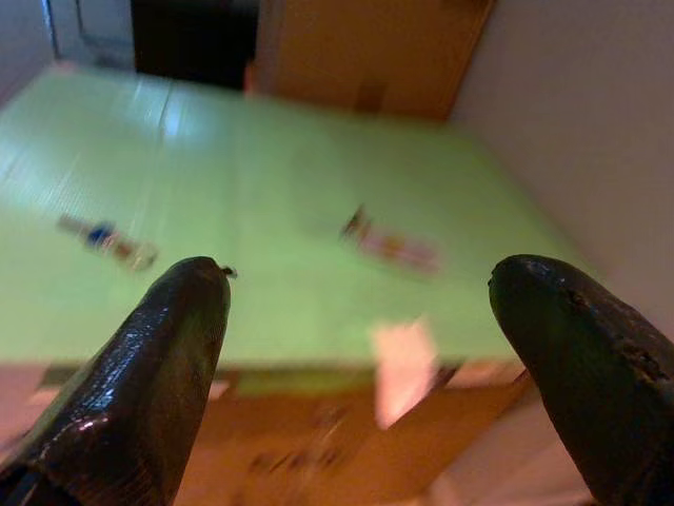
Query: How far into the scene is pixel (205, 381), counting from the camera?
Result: 82 mm
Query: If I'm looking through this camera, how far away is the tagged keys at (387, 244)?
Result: 417 mm
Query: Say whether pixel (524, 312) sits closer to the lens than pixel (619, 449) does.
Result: no
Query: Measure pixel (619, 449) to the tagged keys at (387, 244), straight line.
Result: 355 mm
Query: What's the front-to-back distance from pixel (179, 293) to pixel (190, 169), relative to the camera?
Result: 367 mm
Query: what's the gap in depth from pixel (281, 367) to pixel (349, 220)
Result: 149 mm
